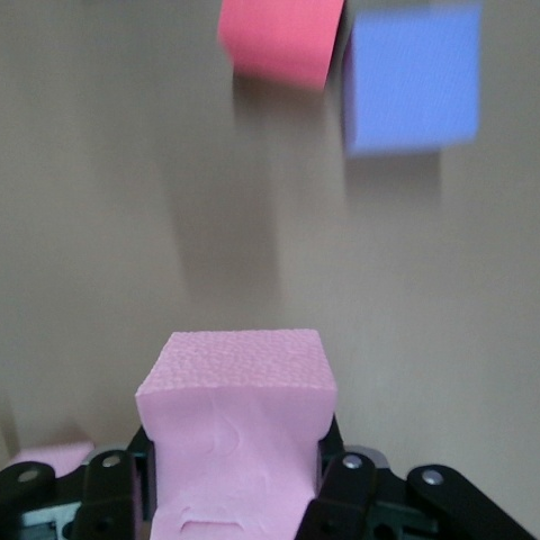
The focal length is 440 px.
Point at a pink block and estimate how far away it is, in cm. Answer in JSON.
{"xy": [235, 405], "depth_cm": 12.5}
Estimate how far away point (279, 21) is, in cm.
21.5
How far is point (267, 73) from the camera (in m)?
0.276
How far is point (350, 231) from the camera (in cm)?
29.0
